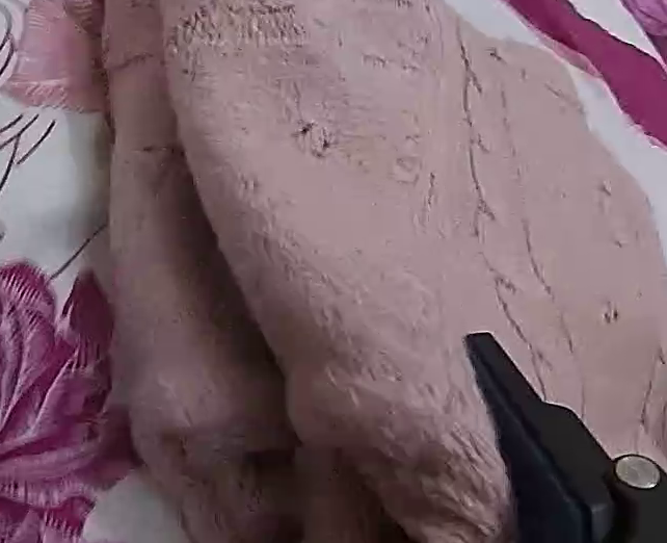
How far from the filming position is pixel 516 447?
0.295 ft

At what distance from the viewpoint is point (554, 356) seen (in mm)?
161

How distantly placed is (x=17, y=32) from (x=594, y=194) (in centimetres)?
21.2

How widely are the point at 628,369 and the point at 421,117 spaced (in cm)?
11.2

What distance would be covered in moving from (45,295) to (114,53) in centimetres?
5.9

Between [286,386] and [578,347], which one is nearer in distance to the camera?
[286,386]

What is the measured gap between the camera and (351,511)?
0.097 meters

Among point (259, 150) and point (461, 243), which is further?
point (461, 243)

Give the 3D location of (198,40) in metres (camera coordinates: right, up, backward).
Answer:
(-0.025, 0.045, -0.116)

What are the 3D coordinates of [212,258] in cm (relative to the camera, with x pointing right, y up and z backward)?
(-2.1, 0.2, -11.1)

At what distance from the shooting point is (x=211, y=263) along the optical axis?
0.110 m

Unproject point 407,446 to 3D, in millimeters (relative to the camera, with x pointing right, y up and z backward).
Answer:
(11, -25, -87)

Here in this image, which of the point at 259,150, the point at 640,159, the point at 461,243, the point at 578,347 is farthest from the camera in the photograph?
the point at 640,159

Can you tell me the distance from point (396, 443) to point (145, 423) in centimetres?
4.3

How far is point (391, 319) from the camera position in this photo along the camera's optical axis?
0.320 feet

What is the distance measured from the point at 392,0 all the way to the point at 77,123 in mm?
95

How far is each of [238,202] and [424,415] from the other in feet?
0.147

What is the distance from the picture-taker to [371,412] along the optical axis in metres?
0.088

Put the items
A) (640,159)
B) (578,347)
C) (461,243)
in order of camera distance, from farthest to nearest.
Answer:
(640,159), (578,347), (461,243)

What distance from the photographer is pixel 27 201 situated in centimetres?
11.1

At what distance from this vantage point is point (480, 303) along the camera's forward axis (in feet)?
0.463

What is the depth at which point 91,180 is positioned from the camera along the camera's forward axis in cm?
12.5

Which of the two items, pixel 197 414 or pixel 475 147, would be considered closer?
pixel 197 414
